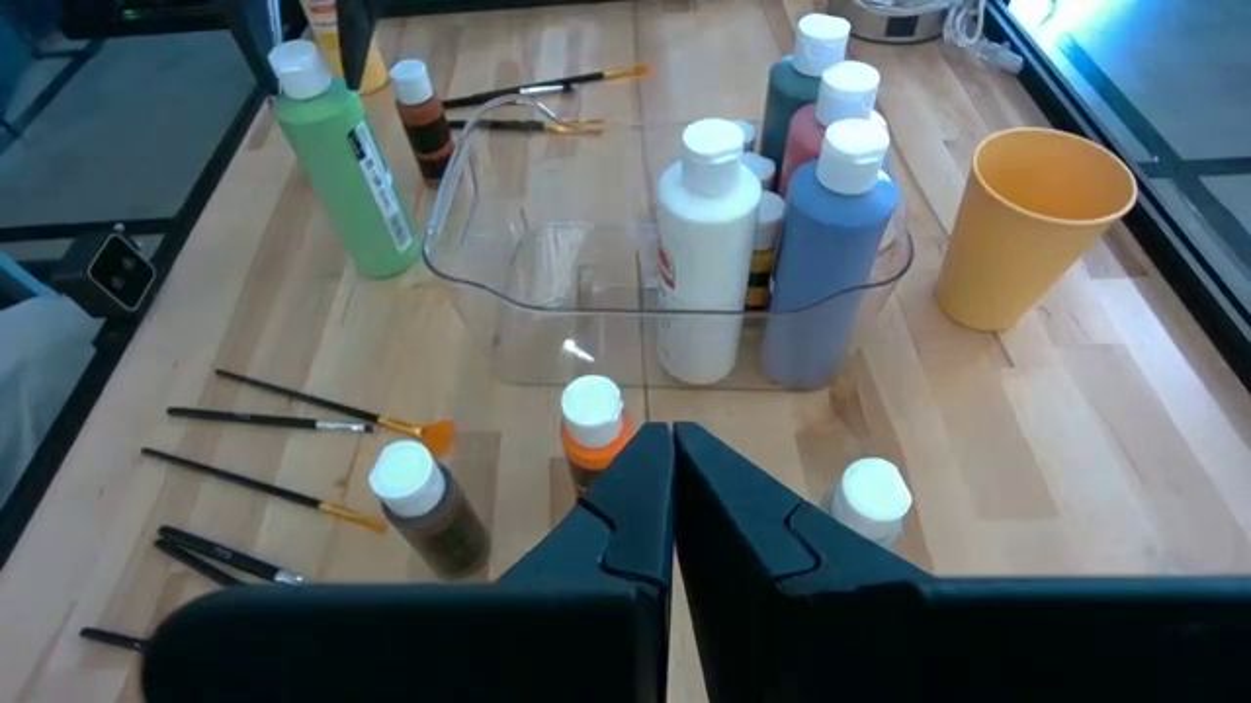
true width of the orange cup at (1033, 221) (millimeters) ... 79
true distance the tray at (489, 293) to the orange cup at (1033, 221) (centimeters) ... 28.8
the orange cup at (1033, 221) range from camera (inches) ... 12.8
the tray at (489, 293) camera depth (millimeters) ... 339
